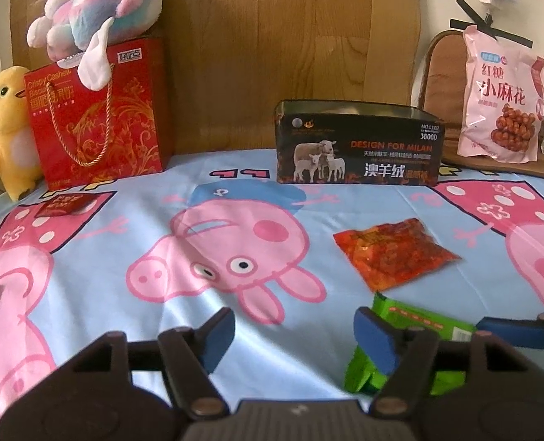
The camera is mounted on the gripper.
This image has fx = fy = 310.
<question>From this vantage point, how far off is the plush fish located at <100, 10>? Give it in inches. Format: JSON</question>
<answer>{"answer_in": 10.6}</answer>
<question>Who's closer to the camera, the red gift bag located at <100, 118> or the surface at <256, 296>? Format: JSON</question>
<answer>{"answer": "surface at <256, 296>"}</answer>
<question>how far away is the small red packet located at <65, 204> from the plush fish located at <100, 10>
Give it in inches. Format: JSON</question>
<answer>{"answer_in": 9.7}</answer>
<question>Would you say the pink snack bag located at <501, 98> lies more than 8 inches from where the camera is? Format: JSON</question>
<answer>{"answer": true}</answer>
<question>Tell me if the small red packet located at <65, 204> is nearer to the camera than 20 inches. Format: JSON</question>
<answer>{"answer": true}</answer>
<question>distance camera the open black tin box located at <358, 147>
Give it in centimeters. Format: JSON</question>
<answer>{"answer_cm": 33.2}</answer>
